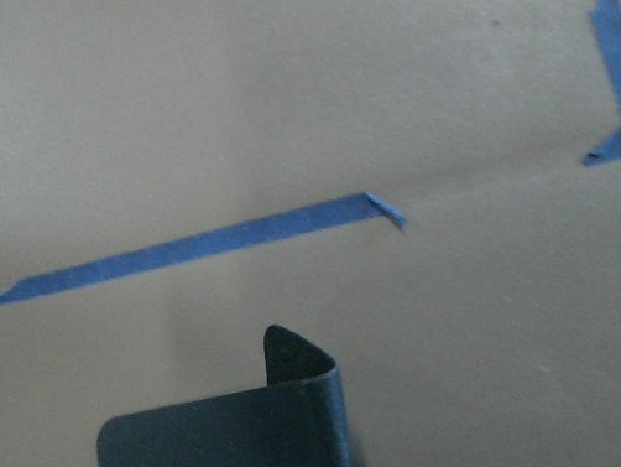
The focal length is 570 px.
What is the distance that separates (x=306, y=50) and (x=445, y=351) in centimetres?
12.0

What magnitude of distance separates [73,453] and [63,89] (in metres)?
0.150

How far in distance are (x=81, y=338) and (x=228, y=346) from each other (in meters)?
0.065

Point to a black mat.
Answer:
[234,456]

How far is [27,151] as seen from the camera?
246 millimetres

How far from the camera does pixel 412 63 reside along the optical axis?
20.4 centimetres

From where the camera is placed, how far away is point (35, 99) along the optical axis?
24.8cm

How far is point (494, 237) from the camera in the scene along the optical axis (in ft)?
0.622

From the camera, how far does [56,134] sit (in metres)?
0.243

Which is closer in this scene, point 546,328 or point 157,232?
point 546,328

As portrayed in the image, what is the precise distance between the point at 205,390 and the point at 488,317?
4.08 inches

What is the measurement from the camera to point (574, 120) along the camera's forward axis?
7.38 inches

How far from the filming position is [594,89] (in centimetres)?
18.7

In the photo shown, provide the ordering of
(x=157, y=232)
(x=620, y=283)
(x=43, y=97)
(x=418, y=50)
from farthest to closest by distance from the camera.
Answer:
(x=43, y=97)
(x=157, y=232)
(x=418, y=50)
(x=620, y=283)

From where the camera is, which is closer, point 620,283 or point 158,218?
point 620,283

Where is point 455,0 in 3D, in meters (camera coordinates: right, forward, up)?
(0.051, 0.203, 0.082)

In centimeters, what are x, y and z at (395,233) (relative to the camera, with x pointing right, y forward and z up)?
(2.9, 19.8, 0.0)

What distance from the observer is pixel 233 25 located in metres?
0.225
